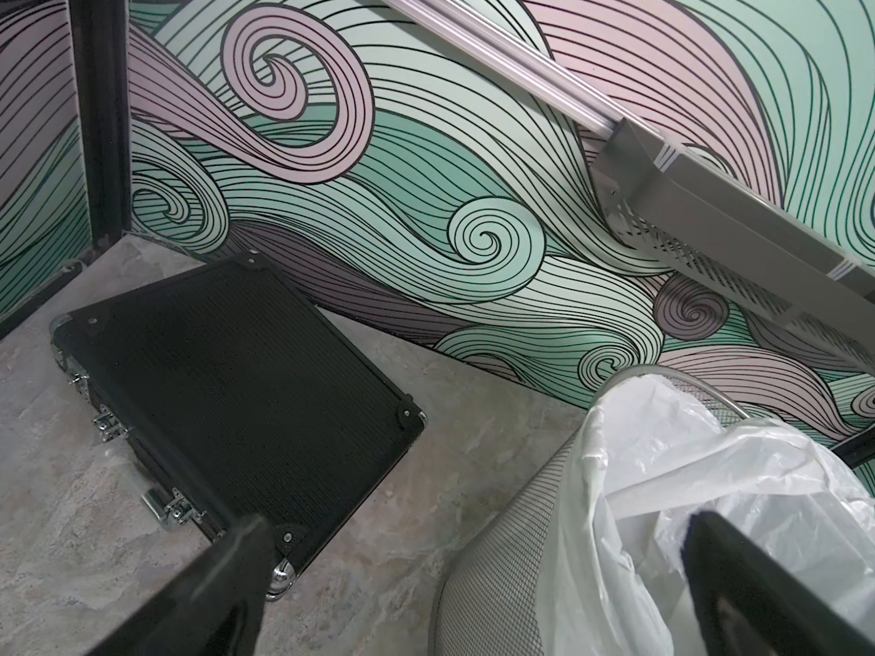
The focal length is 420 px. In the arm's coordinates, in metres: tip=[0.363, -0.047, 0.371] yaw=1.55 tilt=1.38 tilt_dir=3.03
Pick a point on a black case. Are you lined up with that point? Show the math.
Black case: at (237, 385)
Where the gripper would land if lowered straight down: below the picture
Offset right in the picture ~ -0.106 m
Offset up in the picture ~ 0.218 m
Picture right, in the arm's axes = (cos(yaw), sin(yaw)) = (cos(1.55), sin(1.55)) = (0.021, 1.000)
Picture up, in the arm's axes = (-sin(yaw), cos(yaw)) = (-1.000, 0.021)
Move = offset right * picture right + offset up * picture up = -0.106 * (0.021, 1.000) + 0.218 * (-1.000, 0.021) = (-0.220, -0.101) m
New position = tip + move = (0.363, -0.047) + (-0.220, -0.101) = (0.143, -0.148) m
Distance to move = sqrt((-0.220)**2 + (-0.101)**2) = 0.242 m
Lined up (within 0.02 m)? 0.242 >= 0.02, so no
